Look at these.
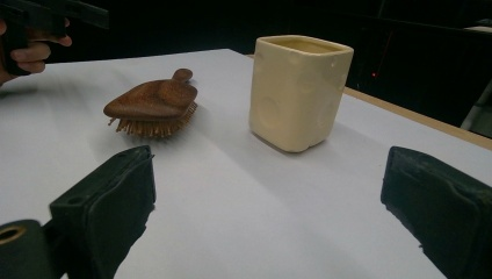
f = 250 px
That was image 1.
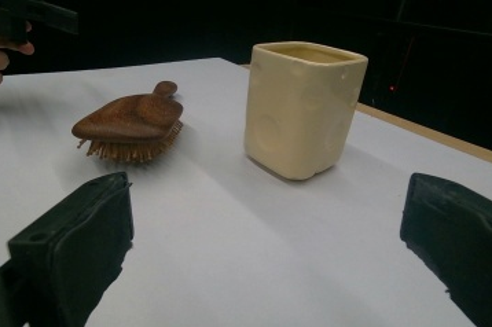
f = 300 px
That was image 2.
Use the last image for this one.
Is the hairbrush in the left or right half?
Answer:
left
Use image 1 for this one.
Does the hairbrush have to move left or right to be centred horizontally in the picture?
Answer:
right
